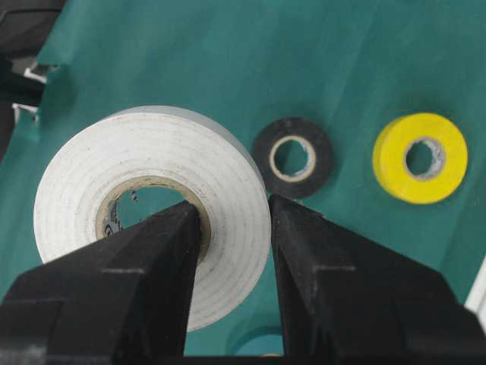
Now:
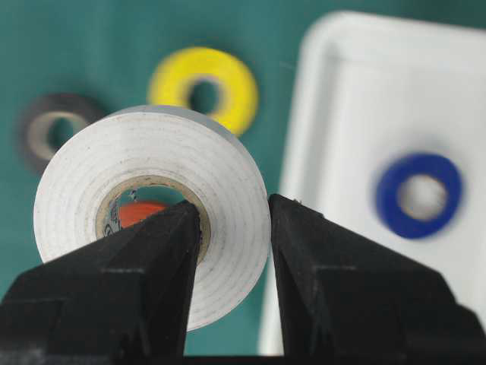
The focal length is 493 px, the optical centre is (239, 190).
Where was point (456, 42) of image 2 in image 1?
out of view
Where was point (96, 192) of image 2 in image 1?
moved
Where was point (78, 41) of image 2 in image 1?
[322, 75]
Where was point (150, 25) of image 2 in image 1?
[389, 79]
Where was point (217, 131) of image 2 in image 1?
moved
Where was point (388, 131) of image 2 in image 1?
out of view
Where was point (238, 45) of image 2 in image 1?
[458, 117]
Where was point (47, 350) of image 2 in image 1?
on the gripper
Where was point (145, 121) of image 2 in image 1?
moved
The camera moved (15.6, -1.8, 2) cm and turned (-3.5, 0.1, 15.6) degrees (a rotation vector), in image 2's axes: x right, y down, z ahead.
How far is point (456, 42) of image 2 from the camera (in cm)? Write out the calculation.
Same point in image 1: out of view, so can't triangulate
Depth by eye ≈ 36.6 cm
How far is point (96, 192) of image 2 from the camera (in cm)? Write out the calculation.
Same point in image 1: it moved, so can't triangulate
Depth by eye ≈ 14.0 cm
